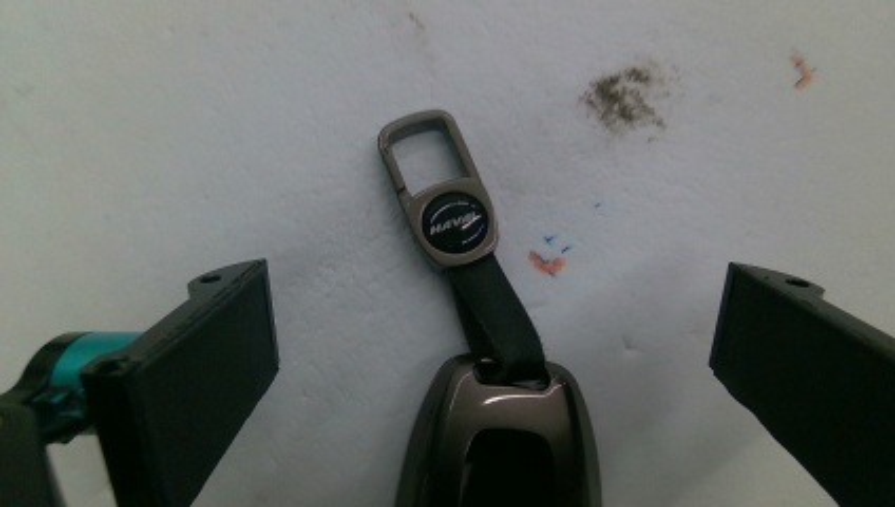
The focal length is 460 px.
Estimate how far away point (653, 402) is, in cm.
10.9
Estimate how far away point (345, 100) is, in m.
0.126
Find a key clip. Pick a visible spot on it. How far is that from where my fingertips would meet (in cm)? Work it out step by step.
Where the fingertips would meet: pixel (486, 284), depth ≈ 11.4 cm
Key clip: pixel (448, 212), depth ≈ 11.1 cm
Ahead = object depth - fingertip depth = 11.1 - 11.4 = -0.3 cm
Right of the fingertips ≈ -0.9 cm
Down from the fingertips ≈ -1.7 cm
Straight-line distance = √(ahead² + right² + down²) = √((-0.3)² + (-0.9)² + (-1.7)²) = 1.9 cm
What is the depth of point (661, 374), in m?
0.111
